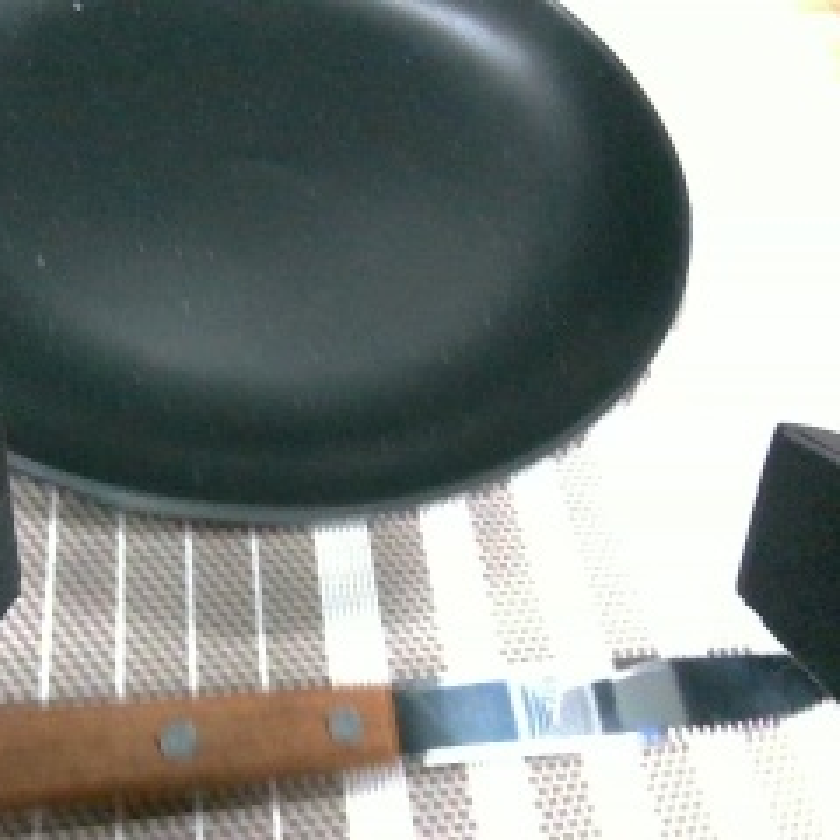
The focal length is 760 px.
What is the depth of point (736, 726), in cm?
14.8
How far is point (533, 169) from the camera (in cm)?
20.5
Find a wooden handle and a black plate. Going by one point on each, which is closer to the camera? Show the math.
Wooden handle: pixel (5, 757), depth ≈ 11.5 cm
Black plate: pixel (267, 239), depth ≈ 18.3 cm
Comparison: 11.5 < 18.3
Answer: wooden handle
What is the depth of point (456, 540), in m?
0.158
